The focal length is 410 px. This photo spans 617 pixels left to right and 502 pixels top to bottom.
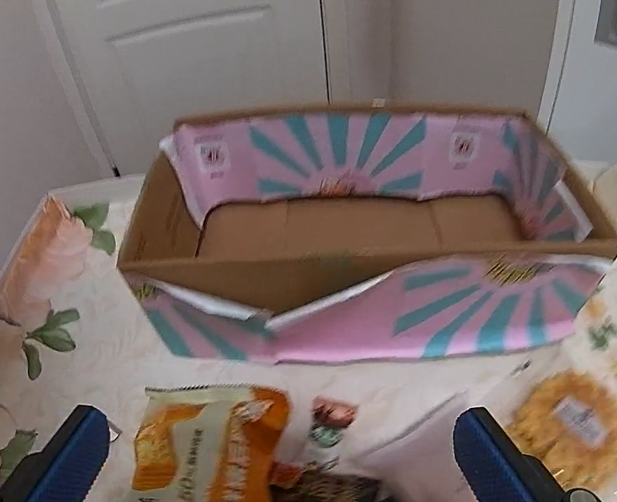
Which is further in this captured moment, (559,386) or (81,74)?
(81,74)

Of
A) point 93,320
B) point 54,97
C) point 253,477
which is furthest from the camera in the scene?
point 54,97

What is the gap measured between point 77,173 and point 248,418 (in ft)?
4.126

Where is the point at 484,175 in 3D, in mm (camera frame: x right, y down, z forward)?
(169, -75, 364)

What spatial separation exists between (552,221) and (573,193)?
0.035m

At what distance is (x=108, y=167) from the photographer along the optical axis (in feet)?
4.298

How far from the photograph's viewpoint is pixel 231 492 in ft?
0.538

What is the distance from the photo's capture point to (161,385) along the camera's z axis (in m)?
0.272

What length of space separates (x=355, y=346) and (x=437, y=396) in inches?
2.63

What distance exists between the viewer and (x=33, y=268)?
0.355 meters

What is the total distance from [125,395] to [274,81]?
106.6cm

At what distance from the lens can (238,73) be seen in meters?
1.117

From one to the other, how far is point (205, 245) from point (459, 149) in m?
0.243

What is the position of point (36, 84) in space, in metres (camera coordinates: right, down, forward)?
(-0.766, -0.508, 0.924)

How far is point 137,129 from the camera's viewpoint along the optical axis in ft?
4.019

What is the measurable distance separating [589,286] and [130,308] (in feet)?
1.172

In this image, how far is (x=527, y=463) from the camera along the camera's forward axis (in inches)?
2.92

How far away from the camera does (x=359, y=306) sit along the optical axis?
0.759 ft

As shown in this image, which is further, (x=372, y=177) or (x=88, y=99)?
(x=88, y=99)

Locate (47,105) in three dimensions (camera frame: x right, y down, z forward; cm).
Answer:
(-76.0, -45.9, 98.8)

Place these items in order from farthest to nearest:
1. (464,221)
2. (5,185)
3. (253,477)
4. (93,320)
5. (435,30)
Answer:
(5,185) → (435,30) → (464,221) → (93,320) → (253,477)

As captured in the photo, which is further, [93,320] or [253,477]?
[93,320]

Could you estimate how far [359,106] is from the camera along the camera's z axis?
32.6 cm
